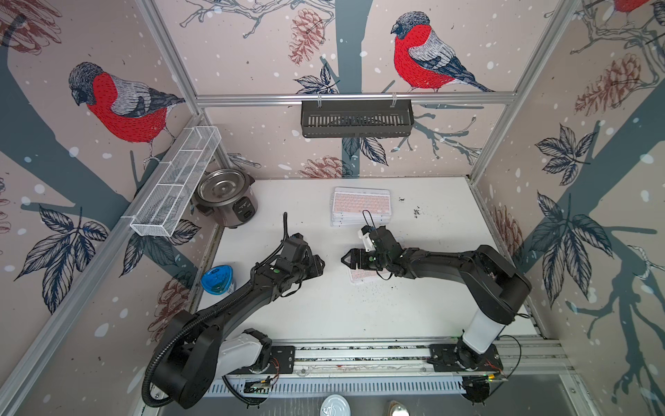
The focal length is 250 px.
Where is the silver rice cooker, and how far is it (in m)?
(226, 195), 1.006 m
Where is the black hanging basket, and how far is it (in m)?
(319, 119), 0.957 m
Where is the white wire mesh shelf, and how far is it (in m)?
(170, 189), 0.773 m
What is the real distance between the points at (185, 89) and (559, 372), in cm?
148.9
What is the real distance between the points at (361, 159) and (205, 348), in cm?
96.5
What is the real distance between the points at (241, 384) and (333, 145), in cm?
91.9
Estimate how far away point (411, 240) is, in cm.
99.3
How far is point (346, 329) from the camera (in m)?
0.801
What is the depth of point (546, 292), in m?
0.820
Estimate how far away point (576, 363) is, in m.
0.738
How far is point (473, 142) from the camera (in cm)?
112.4
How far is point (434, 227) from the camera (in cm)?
106.5
